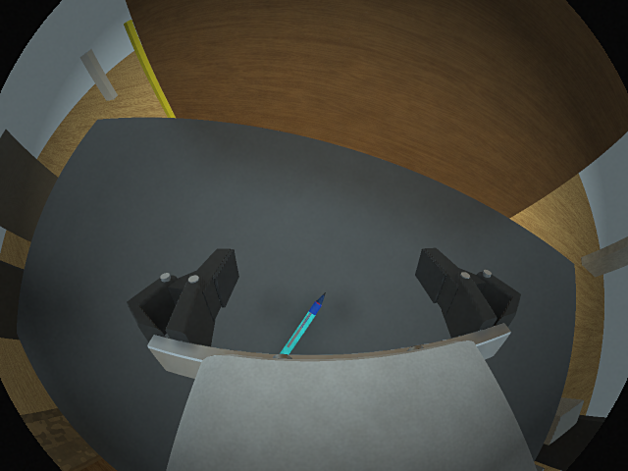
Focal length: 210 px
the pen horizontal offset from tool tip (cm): left: 2
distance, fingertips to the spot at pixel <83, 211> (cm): 45
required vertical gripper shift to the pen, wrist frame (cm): down: 10
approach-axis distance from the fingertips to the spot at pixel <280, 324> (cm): 6
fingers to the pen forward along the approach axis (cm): 5
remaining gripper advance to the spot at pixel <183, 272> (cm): 9
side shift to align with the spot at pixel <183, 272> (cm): left: 16
